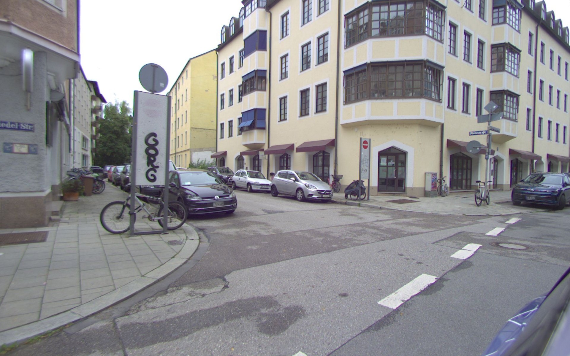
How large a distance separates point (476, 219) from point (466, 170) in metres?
12.0

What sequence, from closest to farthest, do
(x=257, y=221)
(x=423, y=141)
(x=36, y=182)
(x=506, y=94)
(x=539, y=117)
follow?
1. (x=36, y=182)
2. (x=257, y=221)
3. (x=423, y=141)
4. (x=506, y=94)
5. (x=539, y=117)

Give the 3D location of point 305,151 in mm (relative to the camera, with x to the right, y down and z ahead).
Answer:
(1716, -1577, 20921)

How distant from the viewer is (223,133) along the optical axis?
3269cm

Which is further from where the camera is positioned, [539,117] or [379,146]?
[539,117]

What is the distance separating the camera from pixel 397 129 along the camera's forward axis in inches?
629

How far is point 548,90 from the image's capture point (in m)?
27.8

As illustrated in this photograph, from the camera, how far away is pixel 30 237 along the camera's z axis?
17.9 ft

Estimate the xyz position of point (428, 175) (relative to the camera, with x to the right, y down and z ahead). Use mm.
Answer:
(8080, 41, 16146)

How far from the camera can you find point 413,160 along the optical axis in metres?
15.9

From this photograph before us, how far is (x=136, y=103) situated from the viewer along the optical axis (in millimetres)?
6089

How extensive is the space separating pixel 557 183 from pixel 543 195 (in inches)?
42.4

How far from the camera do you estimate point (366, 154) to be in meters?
14.1

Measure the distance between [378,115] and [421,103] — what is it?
7.23ft

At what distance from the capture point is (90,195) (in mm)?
13454

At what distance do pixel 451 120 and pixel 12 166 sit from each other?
1976 cm

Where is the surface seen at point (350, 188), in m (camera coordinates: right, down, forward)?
(3.49, 0.66, 14.89)

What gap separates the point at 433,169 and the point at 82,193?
17.3 meters

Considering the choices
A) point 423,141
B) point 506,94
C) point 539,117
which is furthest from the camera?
point 539,117

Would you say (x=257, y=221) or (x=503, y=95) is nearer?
(x=257, y=221)

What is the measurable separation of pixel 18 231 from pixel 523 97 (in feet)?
105

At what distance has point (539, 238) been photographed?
6.82 metres

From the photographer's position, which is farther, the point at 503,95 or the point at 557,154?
the point at 557,154
